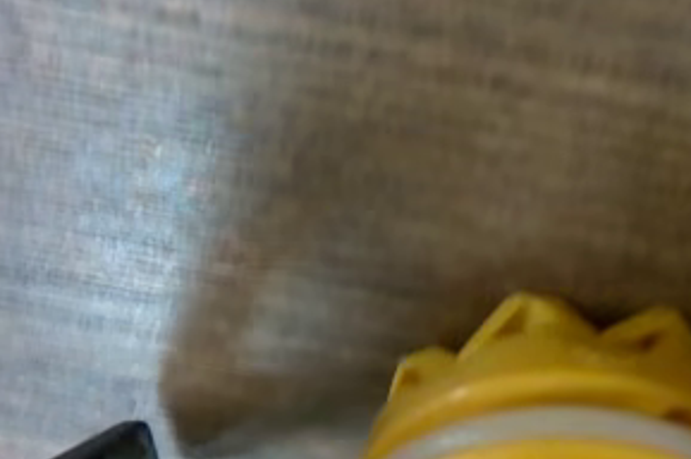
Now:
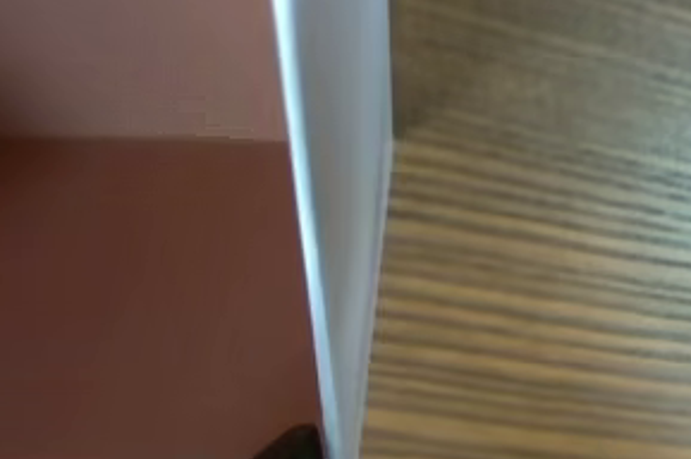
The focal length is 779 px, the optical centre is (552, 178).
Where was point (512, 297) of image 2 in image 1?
out of view
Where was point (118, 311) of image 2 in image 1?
out of view
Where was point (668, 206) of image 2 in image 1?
out of view
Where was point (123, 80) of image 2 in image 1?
out of view
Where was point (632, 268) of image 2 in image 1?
out of view
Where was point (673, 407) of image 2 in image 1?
out of view
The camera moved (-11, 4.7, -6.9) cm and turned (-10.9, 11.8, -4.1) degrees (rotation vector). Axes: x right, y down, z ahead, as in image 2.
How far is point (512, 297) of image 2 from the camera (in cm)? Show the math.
Same point in image 1: out of view, so can't triangulate
Depth ≈ 20.4 cm
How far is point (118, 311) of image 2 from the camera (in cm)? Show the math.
Same point in image 1: out of view, so can't triangulate
Depth ≈ 12.1 cm
